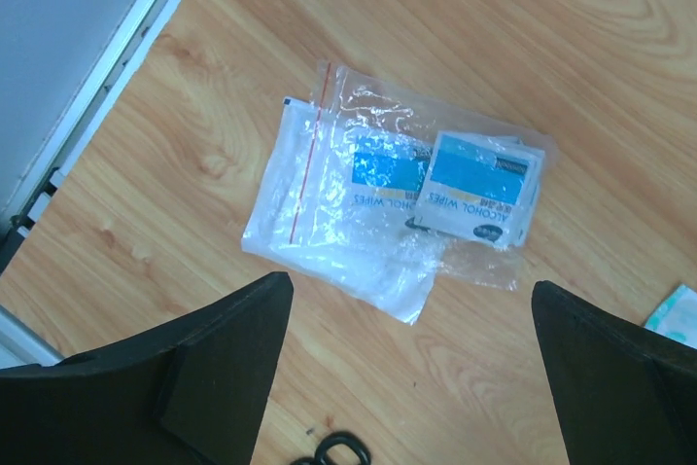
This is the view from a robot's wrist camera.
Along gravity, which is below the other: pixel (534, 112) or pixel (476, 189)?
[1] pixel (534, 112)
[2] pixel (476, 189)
1
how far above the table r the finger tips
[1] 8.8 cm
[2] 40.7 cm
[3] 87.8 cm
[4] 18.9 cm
1
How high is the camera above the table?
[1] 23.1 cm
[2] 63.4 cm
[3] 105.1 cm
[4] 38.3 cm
1
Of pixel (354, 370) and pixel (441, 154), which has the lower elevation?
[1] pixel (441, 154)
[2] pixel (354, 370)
2
